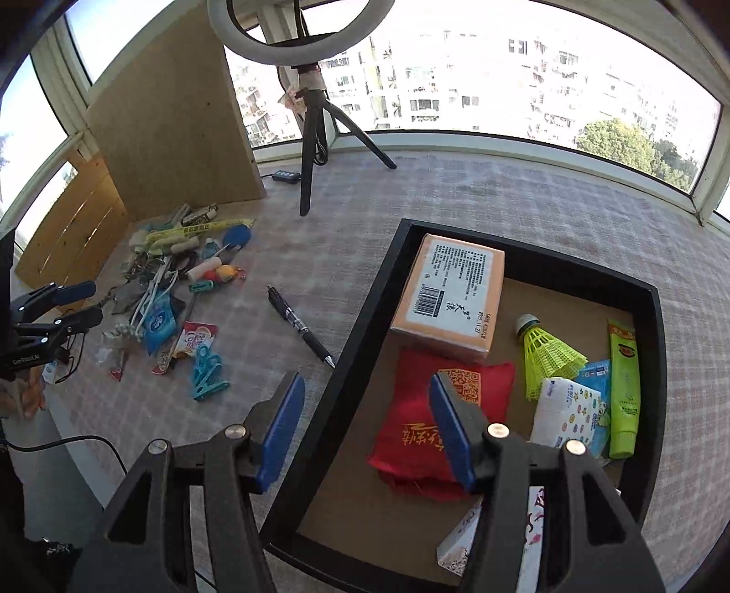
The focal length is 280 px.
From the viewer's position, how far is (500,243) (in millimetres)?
258

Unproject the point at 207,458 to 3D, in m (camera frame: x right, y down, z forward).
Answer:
(-0.044, 0.043, 0.061)

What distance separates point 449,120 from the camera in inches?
16.30

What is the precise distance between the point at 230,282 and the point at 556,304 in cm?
41.9

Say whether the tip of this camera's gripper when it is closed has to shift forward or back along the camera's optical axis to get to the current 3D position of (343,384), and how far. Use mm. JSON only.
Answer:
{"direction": "forward", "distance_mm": 88}

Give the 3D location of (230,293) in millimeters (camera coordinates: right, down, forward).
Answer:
(-187, -14, 357)

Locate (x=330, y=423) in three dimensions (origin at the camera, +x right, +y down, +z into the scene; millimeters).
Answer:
(-29, 95, 208)

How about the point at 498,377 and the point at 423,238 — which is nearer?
the point at 498,377

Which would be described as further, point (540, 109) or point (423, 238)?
point (540, 109)

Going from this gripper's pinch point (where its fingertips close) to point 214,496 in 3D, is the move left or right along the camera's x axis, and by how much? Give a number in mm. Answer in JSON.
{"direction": "left", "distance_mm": 37}

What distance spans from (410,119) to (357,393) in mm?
470

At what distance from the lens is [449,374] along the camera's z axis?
0.682 ft

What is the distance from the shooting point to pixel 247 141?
1.269 ft

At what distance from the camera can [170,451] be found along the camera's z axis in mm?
61

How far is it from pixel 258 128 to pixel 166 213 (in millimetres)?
314

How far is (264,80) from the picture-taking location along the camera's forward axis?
1.298 feet

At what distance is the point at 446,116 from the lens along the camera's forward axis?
0.409 m

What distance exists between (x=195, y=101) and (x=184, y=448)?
0.528 m

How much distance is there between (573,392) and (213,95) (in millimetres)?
594

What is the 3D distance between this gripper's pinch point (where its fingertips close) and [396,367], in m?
0.119

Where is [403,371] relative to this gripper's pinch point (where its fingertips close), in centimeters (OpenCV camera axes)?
(3.1, 2.1, 10.5)

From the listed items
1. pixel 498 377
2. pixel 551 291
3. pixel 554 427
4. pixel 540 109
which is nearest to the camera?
pixel 554 427

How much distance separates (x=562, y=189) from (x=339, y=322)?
404 mm

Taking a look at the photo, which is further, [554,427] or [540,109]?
[540,109]

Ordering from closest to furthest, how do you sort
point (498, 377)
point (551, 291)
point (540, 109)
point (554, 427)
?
point (554, 427), point (498, 377), point (551, 291), point (540, 109)

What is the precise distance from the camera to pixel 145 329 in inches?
13.35

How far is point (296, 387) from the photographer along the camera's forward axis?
10.5 centimetres
